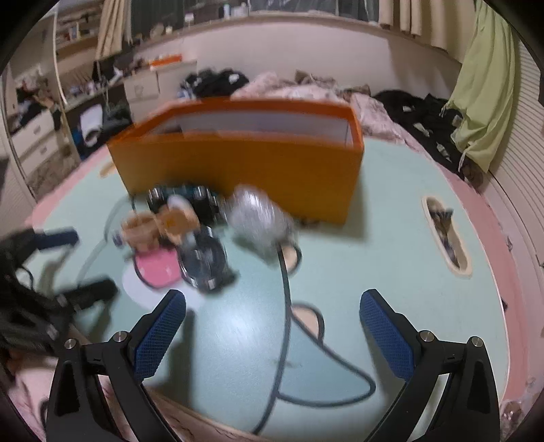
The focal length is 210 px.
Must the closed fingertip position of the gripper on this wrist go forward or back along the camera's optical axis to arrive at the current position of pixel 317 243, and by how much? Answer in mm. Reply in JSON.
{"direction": "forward", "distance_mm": 23}

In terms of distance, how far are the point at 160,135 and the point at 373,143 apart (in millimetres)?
306

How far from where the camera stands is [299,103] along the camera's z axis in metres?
0.202

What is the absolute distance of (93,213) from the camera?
0.604 ft

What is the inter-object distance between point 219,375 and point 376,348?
0.299 feet

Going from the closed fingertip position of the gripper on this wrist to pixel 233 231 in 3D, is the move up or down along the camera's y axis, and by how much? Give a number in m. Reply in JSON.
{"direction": "up", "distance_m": 0.036}

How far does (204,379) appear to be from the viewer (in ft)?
0.289

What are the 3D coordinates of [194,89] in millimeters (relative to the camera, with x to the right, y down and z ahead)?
(-510, -922, 1065)

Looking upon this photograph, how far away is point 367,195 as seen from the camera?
0.640 feet

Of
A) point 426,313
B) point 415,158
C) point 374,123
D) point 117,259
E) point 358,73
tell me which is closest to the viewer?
point 426,313

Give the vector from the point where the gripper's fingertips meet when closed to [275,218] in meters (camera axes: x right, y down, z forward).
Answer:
(0.001, -0.044, 0.002)

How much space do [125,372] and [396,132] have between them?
0.786 meters

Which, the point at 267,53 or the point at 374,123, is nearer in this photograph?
the point at 374,123

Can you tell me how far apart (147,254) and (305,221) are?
0.130 m

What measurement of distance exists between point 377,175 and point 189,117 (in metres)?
0.255

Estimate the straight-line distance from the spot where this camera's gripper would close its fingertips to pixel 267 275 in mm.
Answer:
11

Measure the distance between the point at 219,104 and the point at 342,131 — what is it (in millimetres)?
153

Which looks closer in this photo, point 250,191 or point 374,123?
point 250,191

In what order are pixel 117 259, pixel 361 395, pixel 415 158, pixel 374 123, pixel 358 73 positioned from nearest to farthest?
pixel 361 395
pixel 117 259
pixel 415 158
pixel 374 123
pixel 358 73

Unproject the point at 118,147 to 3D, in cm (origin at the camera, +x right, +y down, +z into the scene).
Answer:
(-14.7, -8.0, 14.9)

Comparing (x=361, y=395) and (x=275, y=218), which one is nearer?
(x=361, y=395)

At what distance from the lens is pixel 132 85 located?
3.027 ft

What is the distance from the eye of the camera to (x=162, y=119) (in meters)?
0.218

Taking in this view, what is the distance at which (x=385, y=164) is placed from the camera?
0.783ft

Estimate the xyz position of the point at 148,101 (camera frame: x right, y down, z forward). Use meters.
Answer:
(-0.824, -0.861, 1.010)

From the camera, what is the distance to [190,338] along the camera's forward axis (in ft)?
0.342

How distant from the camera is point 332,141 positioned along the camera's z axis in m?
0.217
